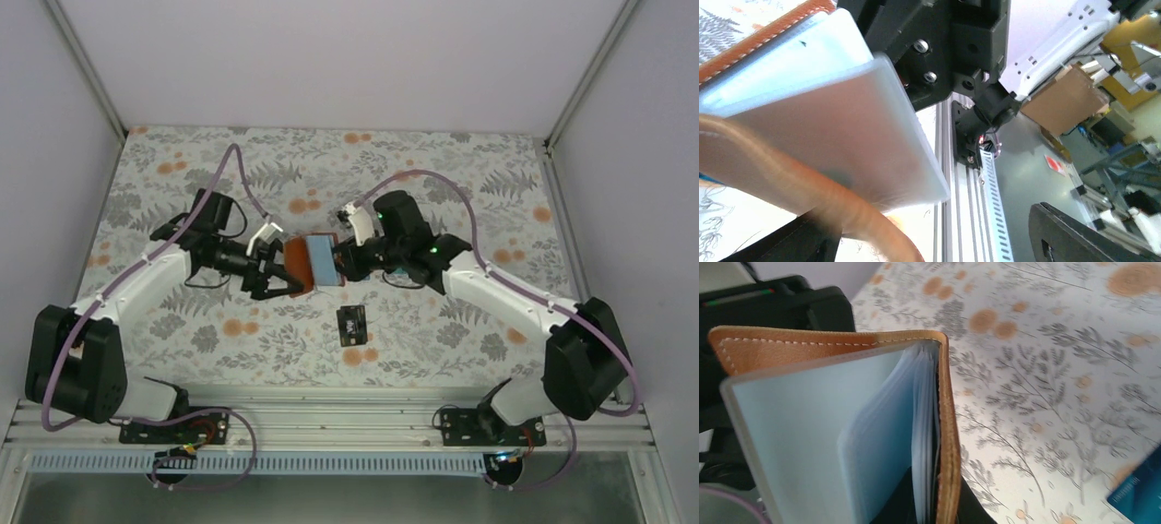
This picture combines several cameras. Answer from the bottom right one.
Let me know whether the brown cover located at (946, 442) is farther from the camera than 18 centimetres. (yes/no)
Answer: No
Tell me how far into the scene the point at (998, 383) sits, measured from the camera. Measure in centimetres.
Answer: About 29.2 centimetres
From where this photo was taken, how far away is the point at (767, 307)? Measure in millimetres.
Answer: About 112 millimetres
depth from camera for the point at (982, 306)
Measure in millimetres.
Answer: About 351 millimetres
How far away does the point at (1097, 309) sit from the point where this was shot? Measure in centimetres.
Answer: About 26.3 centimetres
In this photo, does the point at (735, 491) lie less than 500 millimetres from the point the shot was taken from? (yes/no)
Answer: Yes
